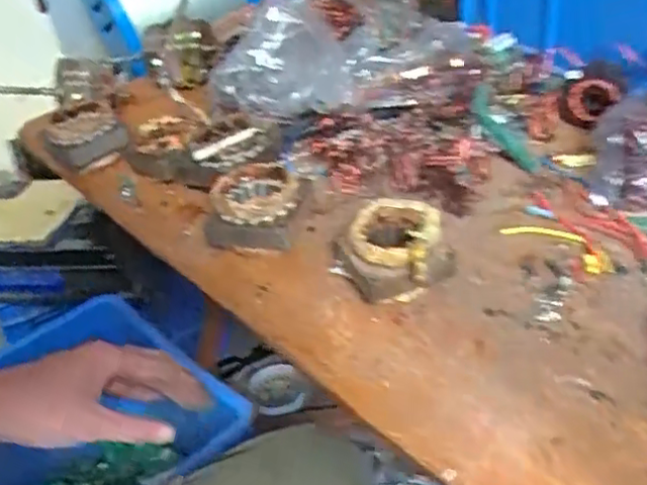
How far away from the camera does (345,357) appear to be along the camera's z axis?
474 millimetres

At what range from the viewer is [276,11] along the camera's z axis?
0.731 metres

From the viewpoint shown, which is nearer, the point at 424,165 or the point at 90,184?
the point at 424,165

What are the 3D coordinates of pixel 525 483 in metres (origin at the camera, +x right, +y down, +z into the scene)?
(0.114, 0.136, 0.375)

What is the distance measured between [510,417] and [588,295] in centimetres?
13.2

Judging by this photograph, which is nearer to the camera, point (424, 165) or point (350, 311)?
point (350, 311)

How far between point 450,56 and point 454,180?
219mm

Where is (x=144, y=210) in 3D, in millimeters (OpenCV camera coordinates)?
(-180, -32, 667)

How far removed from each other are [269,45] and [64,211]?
26.71 inches

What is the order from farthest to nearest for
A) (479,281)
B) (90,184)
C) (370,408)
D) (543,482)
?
1. (90,184)
2. (479,281)
3. (370,408)
4. (543,482)

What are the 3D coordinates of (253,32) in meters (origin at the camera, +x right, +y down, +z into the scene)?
(-0.076, -0.228, 0.724)

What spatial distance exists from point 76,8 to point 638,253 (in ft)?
4.072

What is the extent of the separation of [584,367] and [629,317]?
0.184 ft

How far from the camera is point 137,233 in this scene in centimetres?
64.7

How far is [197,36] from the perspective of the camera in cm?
86.9

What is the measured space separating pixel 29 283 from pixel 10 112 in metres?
0.344

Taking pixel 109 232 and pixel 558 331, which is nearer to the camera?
pixel 558 331

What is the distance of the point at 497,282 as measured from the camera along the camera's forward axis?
1.677 feet

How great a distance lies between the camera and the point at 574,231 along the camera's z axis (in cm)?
55.0

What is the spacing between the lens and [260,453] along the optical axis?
2.155 ft

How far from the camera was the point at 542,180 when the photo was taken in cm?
61.3

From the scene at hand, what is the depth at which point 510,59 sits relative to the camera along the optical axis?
76.9cm

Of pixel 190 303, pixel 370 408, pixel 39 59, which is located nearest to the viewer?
pixel 370 408
